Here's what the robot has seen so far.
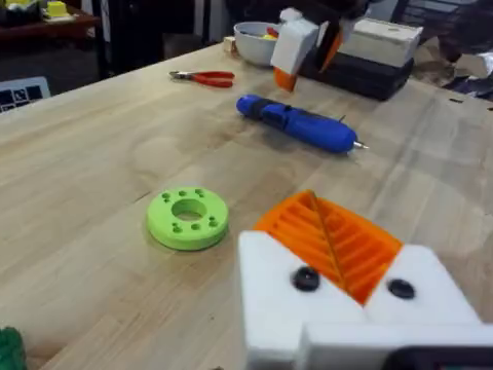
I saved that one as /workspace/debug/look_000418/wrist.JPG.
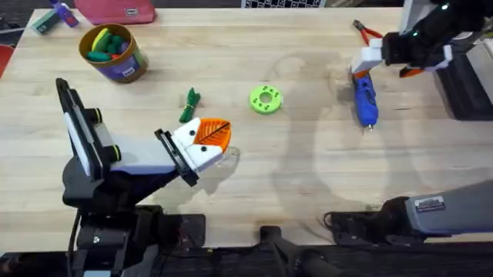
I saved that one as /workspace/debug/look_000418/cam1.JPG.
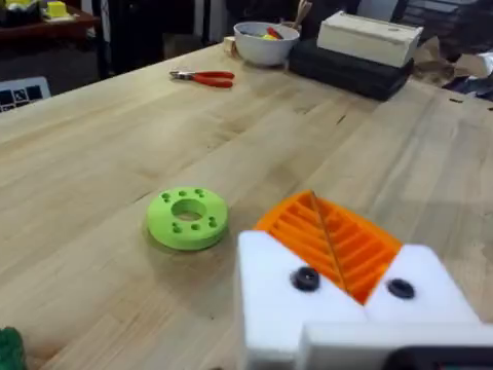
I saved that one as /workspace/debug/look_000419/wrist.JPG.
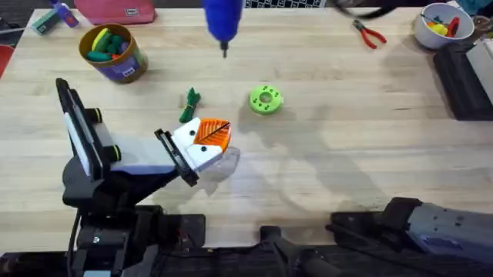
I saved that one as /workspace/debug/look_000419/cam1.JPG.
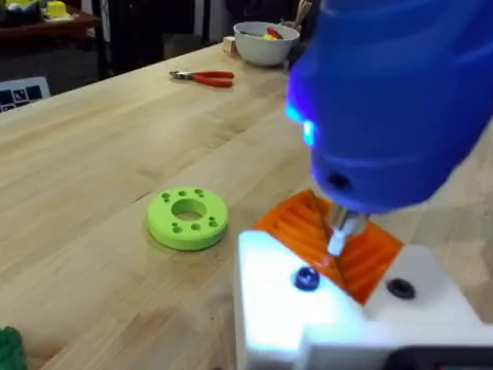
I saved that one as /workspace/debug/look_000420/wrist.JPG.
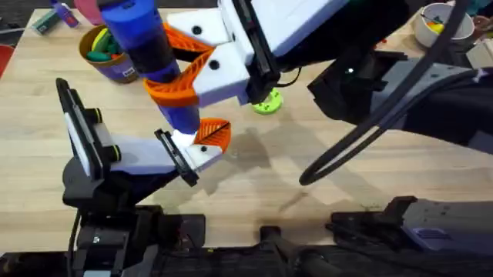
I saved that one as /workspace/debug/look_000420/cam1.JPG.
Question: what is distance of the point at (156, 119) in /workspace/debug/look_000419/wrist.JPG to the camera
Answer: Depth: 610 mm.

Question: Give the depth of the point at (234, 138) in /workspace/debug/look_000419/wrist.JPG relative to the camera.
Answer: The point at (234, 138) in /workspace/debug/look_000419/wrist.JPG sits about 587 mm away.

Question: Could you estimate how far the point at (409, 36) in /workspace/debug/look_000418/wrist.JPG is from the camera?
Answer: That's 790 mm.

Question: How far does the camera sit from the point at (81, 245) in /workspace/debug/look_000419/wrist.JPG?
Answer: Maybe 370 mm.

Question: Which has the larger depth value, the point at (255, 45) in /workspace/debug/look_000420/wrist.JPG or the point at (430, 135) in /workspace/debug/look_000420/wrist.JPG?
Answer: The point at (255, 45) in /workspace/debug/look_000420/wrist.JPG is farther.

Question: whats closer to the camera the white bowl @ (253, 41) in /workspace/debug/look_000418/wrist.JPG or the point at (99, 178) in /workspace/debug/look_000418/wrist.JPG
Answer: The point at (99, 178) in /workspace/debug/look_000418/wrist.JPG is nearer the lens.

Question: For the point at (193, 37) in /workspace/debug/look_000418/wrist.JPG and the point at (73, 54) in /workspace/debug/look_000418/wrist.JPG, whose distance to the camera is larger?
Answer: I think the point at (73, 54) in /workspace/debug/look_000418/wrist.JPG.

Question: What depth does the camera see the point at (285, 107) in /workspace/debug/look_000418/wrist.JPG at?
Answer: 608 mm, roughly.

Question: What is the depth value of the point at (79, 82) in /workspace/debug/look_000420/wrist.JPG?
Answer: I'd say 2917 mm.

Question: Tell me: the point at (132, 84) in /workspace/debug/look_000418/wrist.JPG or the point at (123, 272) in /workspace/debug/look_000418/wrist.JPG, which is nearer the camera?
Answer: Going with the point at (123, 272) in /workspace/debug/look_000418/wrist.JPG.

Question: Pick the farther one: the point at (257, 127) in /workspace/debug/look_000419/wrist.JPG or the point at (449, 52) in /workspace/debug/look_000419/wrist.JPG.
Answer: I'd go with the point at (449, 52) in /workspace/debug/look_000419/wrist.JPG.

